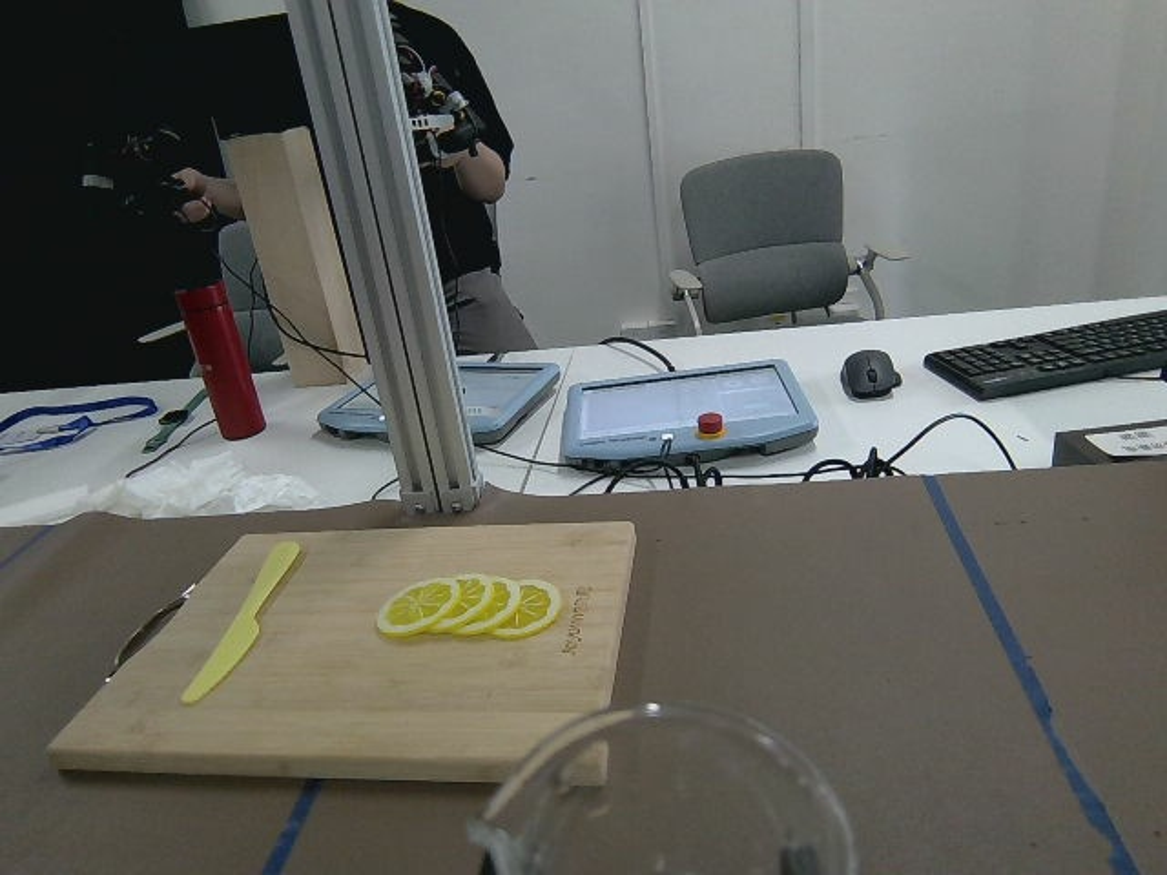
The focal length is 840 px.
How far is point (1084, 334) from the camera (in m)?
1.125
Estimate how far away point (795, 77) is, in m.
2.311
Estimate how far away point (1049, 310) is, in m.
1.274
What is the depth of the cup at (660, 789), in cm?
41.7
